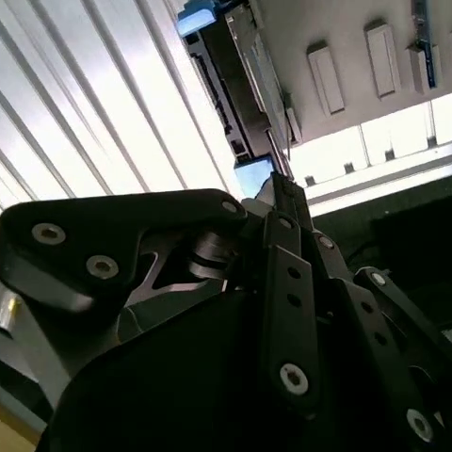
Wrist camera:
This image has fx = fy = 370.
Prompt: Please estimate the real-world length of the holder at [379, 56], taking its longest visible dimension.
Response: Around 5.4 cm, longest side.

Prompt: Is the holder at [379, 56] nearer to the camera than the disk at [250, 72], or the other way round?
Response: The disk, by the look of it.

